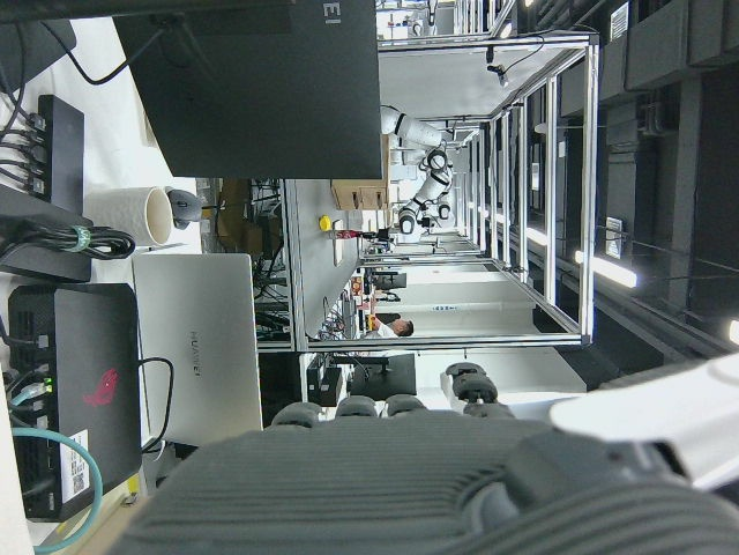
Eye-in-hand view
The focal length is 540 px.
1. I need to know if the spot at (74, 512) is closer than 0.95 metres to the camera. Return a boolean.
true
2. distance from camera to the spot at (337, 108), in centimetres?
71.4 centimetres
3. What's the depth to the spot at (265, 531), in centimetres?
8.0 centimetres
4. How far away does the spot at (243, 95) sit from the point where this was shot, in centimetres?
70.8 centimetres
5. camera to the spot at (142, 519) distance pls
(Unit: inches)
3.4 inches
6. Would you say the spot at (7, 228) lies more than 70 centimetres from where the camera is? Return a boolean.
false
